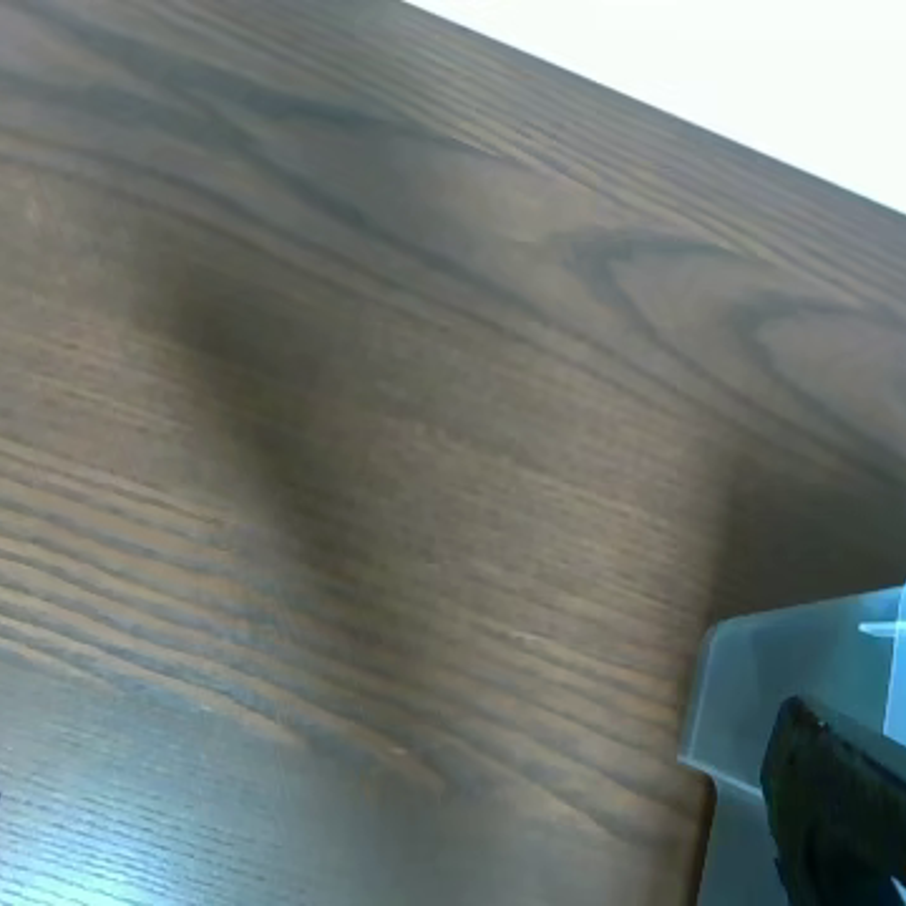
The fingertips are 24cm off the table.
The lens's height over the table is 34cm.
